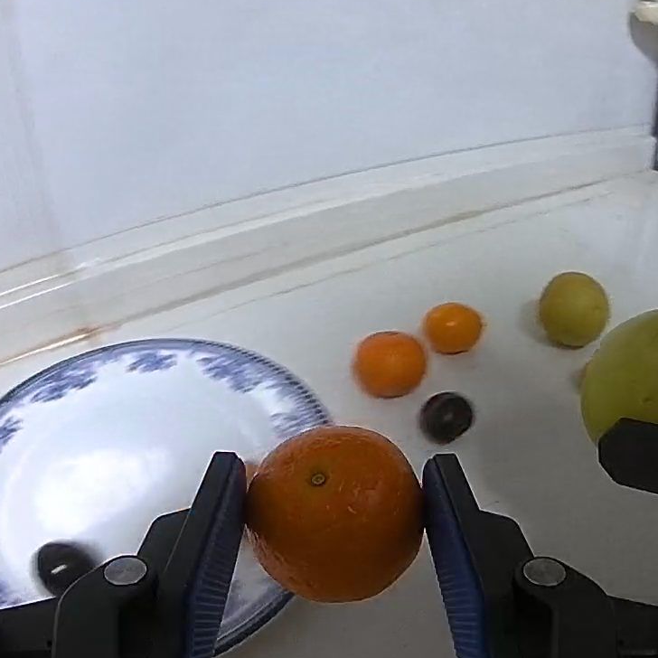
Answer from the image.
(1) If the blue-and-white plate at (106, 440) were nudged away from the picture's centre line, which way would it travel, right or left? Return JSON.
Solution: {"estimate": "left"}
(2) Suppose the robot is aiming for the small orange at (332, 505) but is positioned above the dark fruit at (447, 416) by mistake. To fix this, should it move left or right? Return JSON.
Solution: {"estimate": "left"}
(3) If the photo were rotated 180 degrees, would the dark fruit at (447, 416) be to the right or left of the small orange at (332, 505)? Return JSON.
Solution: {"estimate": "left"}
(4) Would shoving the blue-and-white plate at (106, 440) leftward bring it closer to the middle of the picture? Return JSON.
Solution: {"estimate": "no"}
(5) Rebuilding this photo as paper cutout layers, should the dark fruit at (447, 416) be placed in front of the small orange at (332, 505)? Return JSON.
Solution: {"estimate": "no"}
